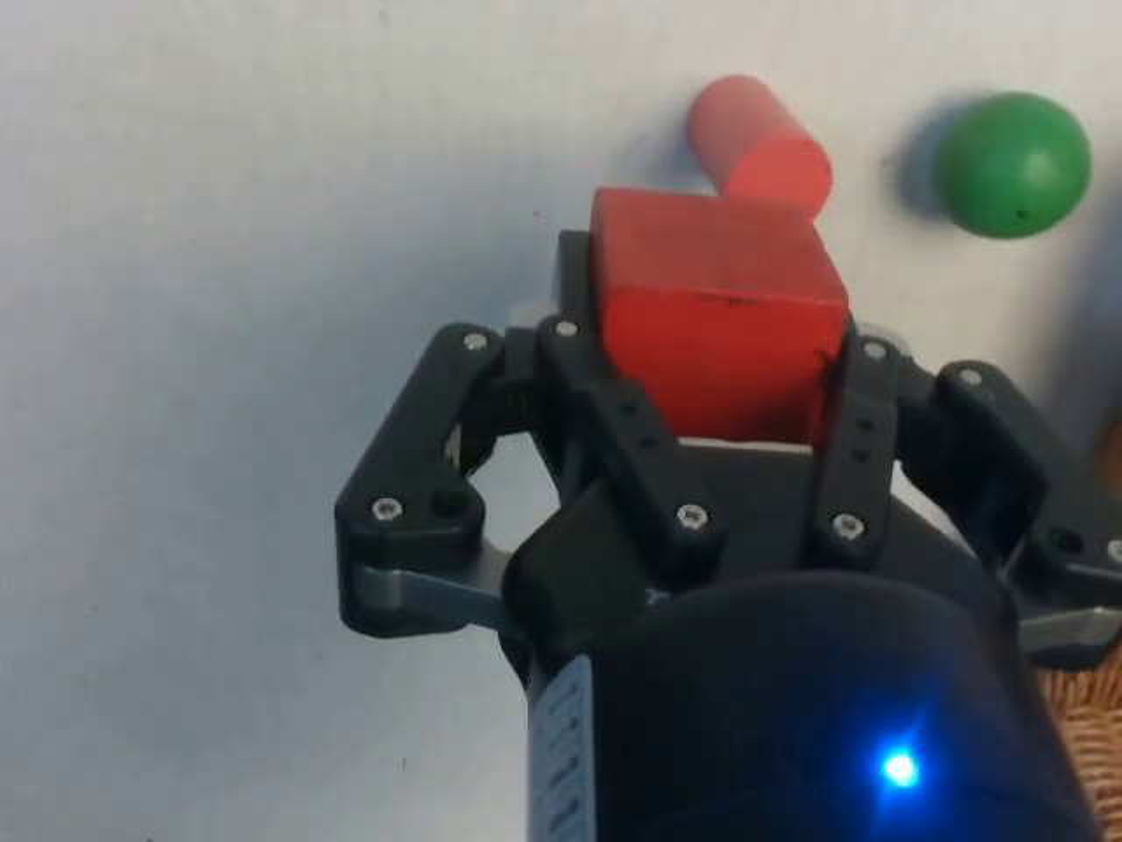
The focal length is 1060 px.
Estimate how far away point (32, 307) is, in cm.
35.7
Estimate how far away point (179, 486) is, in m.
0.40
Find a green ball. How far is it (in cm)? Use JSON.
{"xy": [1014, 158], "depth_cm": 30.4}
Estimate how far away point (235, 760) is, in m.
0.48
